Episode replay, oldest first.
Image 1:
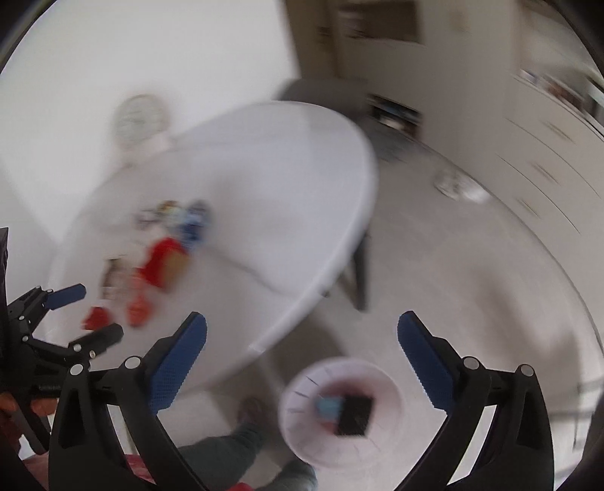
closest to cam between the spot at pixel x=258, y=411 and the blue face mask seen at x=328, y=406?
The blue face mask seen at x=328, y=406
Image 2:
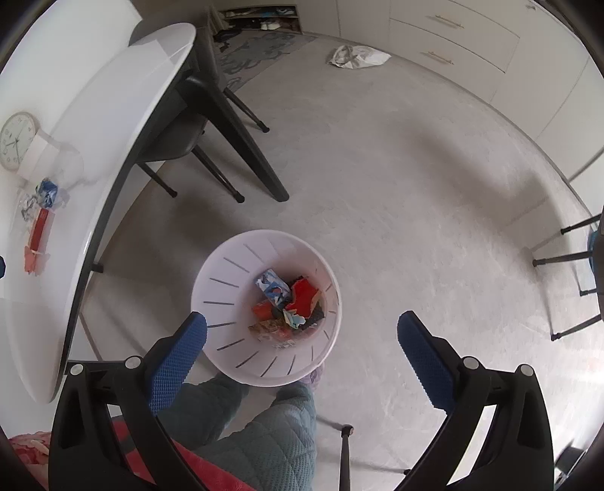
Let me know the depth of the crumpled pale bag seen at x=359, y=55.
1097 mm
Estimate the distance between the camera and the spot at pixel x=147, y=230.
1097 mm
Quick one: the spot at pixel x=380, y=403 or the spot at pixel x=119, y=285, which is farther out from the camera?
The spot at pixel x=119, y=285
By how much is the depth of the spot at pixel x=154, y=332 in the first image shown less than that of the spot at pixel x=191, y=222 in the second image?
746 mm
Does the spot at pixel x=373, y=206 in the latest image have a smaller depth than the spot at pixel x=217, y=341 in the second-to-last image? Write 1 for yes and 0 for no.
0
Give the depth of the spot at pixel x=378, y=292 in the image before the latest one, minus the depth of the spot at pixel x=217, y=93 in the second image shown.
660 mm
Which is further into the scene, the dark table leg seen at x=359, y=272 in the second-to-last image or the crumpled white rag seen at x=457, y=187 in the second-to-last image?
The crumpled white rag
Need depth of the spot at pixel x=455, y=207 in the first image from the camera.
1316 mm
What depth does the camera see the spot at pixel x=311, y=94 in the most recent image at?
1142 mm
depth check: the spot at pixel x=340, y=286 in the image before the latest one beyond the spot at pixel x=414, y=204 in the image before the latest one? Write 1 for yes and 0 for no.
0
